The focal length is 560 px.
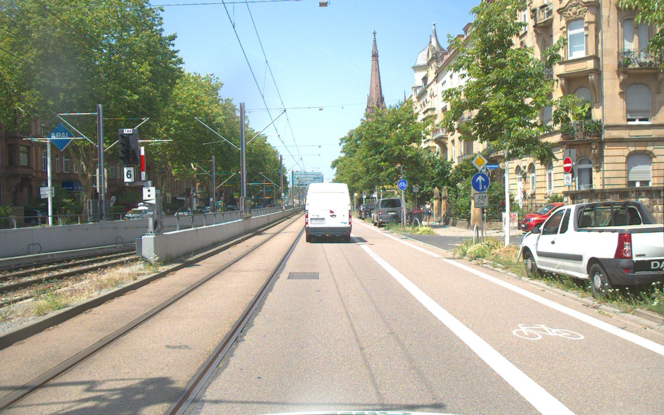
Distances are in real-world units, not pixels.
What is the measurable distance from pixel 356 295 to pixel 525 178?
108ft

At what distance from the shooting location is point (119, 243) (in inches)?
1303

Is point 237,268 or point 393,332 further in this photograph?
point 237,268

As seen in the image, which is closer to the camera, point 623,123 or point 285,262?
point 285,262

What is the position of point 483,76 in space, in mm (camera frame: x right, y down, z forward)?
(4274, -3560, 16351)

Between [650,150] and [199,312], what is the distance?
31.1 m

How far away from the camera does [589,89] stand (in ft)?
106

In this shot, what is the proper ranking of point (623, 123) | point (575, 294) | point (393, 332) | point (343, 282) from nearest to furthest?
point (393, 332) → point (575, 294) → point (343, 282) → point (623, 123)

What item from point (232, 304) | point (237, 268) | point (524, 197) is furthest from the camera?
point (524, 197)

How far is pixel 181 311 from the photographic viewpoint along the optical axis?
27.1 ft

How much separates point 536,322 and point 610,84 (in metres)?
28.3

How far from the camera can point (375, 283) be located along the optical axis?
37.1 feet

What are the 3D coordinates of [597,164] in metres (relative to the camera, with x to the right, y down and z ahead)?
(14.78, -2.17, 31.75)

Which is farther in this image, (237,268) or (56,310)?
(237,268)

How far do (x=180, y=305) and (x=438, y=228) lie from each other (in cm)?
2629

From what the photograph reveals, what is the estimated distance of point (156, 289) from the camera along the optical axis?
10507 mm

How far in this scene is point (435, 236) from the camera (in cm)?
2870

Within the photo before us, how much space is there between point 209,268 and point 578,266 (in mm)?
8679

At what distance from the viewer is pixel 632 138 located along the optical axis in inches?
1242

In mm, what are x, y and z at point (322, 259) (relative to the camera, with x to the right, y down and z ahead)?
(-432, 1545, 16461)

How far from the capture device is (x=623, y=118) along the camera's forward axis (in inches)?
1244

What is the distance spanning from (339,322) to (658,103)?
31005 millimetres

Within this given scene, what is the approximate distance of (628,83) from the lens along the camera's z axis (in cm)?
3162
